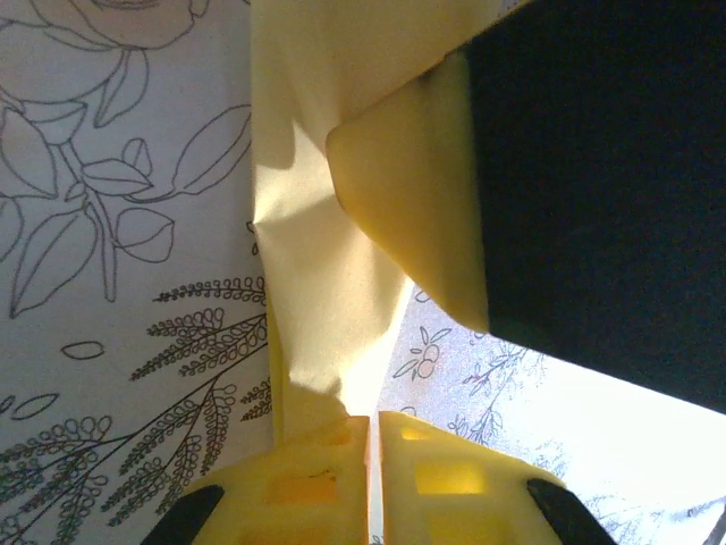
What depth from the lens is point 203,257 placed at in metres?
0.078

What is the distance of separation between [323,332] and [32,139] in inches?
2.28

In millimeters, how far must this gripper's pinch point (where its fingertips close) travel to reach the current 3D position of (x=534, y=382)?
66

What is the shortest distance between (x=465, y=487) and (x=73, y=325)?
2.66 inches

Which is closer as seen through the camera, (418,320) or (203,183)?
(203,183)

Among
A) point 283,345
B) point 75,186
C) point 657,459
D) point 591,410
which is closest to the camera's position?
point 75,186

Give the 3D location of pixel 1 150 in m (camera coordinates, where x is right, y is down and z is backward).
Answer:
(-0.051, -0.017, -0.061)

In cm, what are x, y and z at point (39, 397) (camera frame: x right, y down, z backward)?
(-5.0, 1.9, -6.7)

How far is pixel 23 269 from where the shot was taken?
0.211 ft

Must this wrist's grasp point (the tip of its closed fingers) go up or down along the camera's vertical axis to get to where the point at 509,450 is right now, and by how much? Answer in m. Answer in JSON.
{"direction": "down", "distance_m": 0.020}

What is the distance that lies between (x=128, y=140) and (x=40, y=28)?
0.69 inches

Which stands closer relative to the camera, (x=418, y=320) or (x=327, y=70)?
(x=327, y=70)

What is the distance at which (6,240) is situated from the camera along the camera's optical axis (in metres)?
0.063

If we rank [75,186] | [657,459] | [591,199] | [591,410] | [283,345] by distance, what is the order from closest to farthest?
[591,199] → [75,186] → [283,345] → [591,410] → [657,459]

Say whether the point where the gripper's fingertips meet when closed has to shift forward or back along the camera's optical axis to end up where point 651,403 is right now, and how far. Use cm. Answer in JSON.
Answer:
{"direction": "forward", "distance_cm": 9.1}

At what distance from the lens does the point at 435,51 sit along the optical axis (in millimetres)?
98

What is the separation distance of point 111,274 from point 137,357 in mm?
15

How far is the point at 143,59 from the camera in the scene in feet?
0.227

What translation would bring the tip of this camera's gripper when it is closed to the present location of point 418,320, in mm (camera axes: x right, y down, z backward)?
(11, -23, -13)

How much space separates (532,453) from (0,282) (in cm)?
14.3

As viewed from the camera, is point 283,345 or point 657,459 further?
point 657,459

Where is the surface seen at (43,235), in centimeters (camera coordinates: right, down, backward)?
(-4.8, -0.6, -6.5)

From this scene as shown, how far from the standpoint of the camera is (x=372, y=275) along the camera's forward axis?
9.6 cm

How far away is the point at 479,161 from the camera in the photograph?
0.161ft

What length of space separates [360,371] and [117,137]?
0.064 m

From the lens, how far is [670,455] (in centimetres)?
20.3

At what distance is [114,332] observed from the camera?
0.072 metres
